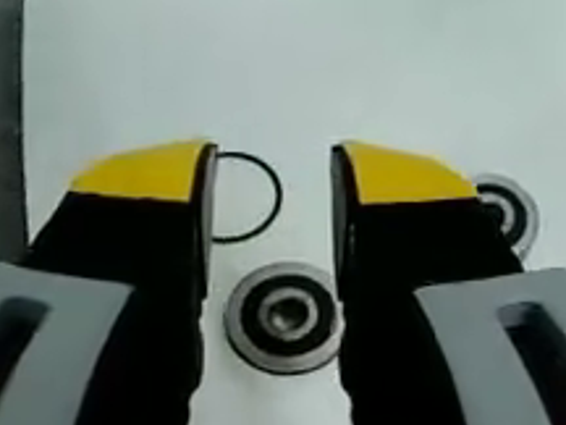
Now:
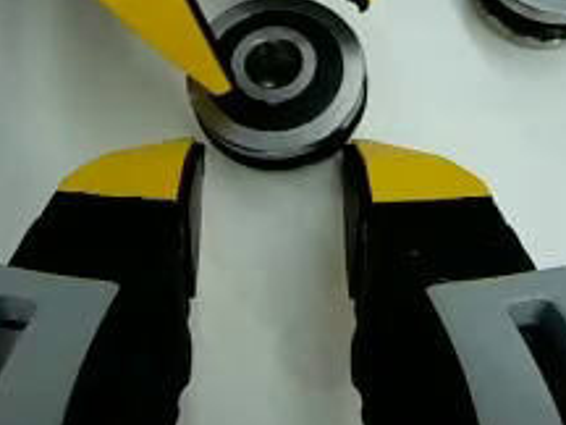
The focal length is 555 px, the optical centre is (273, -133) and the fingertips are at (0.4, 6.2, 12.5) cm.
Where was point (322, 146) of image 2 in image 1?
[321, 364]
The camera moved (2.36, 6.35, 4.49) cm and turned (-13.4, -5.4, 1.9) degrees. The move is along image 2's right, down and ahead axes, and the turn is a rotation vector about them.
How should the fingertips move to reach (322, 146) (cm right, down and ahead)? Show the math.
In image 1: (321, 364)
Lens distortion: too large to triangulate
Depth ≈ 11.1 cm
Right of the camera ≈ 1.1 cm
Down from the camera ≈ 6.1 cm
Offset = (right, down, depth) - fingertips = (1.1, 6.1, 11.1) - (0.4, 6.2, 12.5) = (0.7, -0.1, -1.4) cm
Is that point where the fingertips would close? yes
